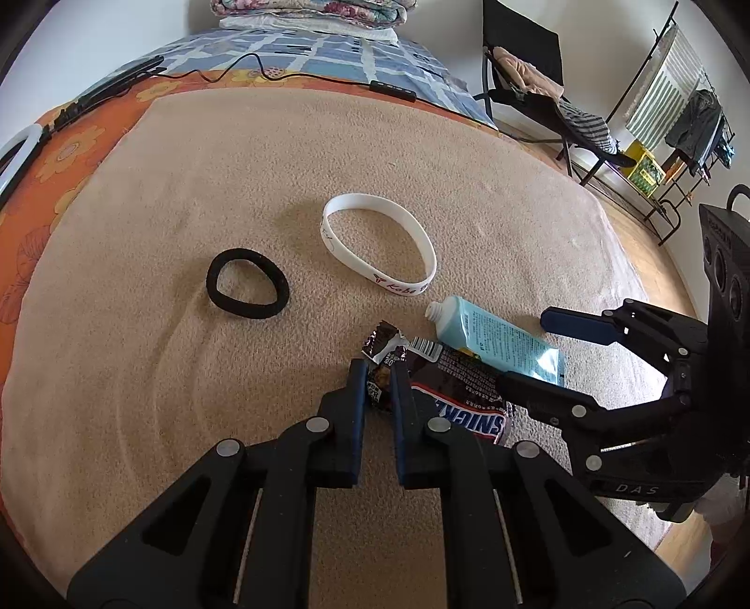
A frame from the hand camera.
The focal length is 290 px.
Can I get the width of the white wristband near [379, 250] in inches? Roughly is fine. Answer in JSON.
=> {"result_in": 3}
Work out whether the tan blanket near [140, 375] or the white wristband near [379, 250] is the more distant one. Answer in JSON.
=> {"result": "white wristband"}
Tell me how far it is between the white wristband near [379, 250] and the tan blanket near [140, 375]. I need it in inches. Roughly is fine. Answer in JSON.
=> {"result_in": 5}
